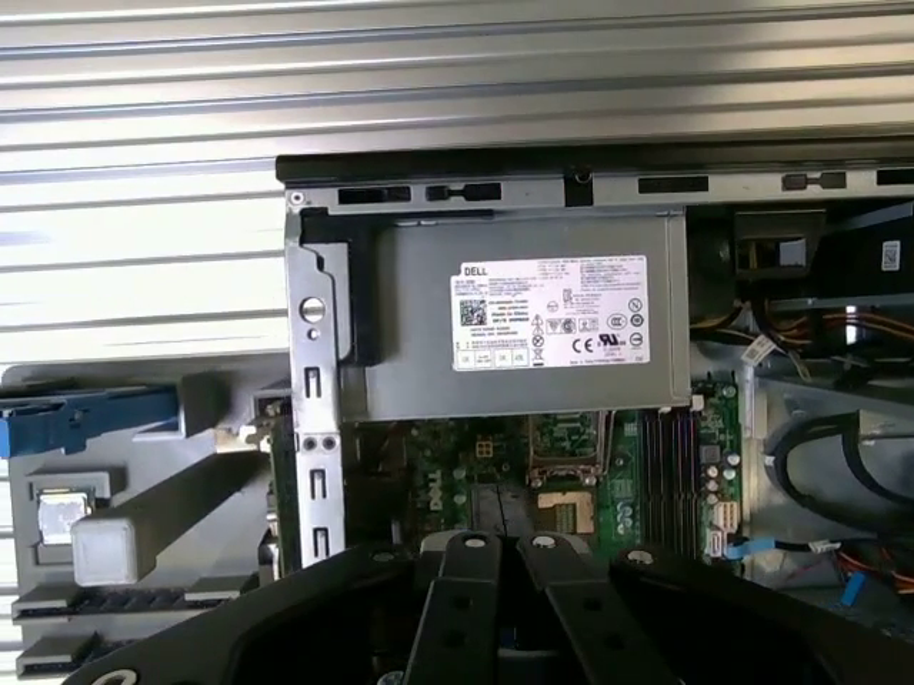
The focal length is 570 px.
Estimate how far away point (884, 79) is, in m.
0.374
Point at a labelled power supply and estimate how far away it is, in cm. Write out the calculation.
Location: (529, 321)
Endpoints: (377, 319), (685, 305)
Span in pixels = sqrt((685 - 377)^2 + (319 - 305)^2) = 308 px
True span: about 12.2 cm
Depth = focal length * true span / span in pixels = 570 * 12.2 / 308 = 22.6 cm
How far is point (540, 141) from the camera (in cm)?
37.3
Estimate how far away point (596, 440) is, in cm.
36.1
